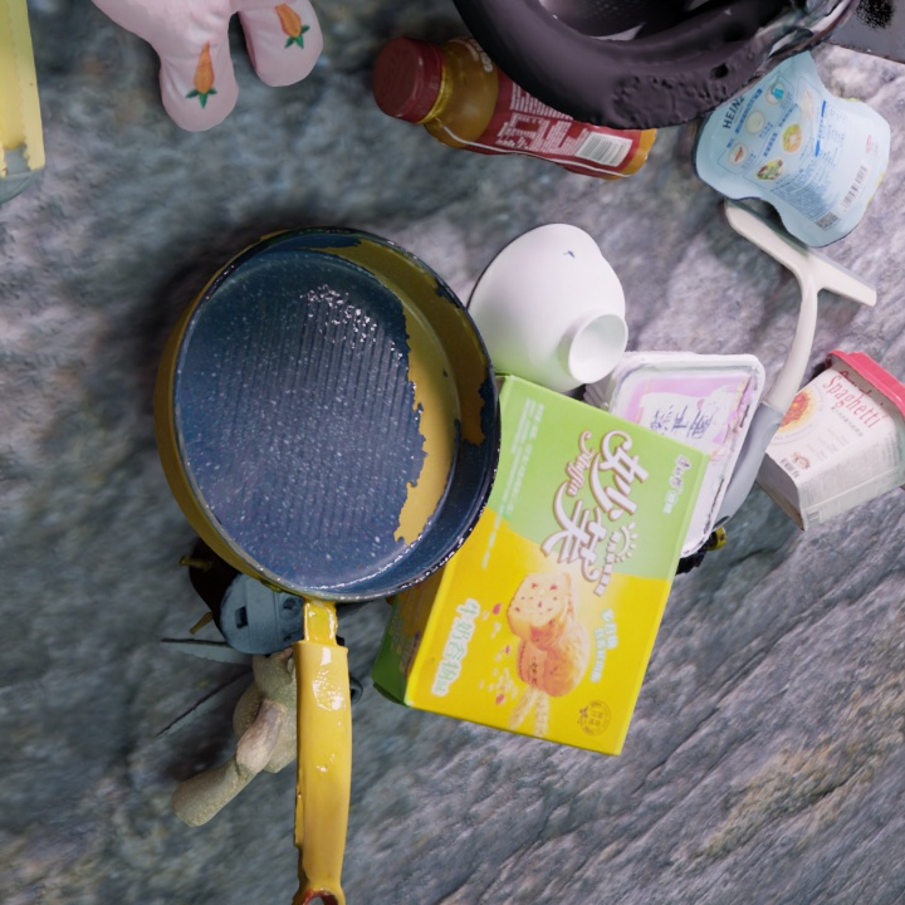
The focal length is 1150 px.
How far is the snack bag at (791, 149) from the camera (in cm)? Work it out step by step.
Opposite edges: (724, 102), (860, 222)
Physical span ≈ 12.8 cm
Span in pixels = √((860 − 724)² + (222 − 102)²) = 181 px
Depth = focal length × physical span ÷ span in pixels = 1150 × 12.8 ÷ 181 = 81.3 cm
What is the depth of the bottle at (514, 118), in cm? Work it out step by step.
Opposite edges: (380, 52), (632, 175)
Physical span ≈ 15.5 cm
Span in pixels = √((632 − 380)² + (175 − 52)²) = 280 px
Depth = focal length × physical span ÷ span in pixels = 1150 × 15.5 ÷ 280 = 63.7 cm
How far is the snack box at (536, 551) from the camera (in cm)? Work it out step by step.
Opposite edges: (597, 407), (490, 728)
Physical span ≈ 21.4 cm
Span in pixels = √((597 − 490)² + (728 − 407)²) = 338 px
Depth = focal length × physical span ÷ span in pixels = 1150 × 21.4 ÷ 338 = 72.8 cm
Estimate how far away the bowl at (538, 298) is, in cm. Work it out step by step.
Opposite edges: (562, 223), (562, 394)
Physical span ≈ 11.0 cm
Span in pixels = 394 − 223 = 171 px
Depth = focal length × physical span ÷ span in pixels = 1150 × 11.0 ÷ 171 = 74.0 cm
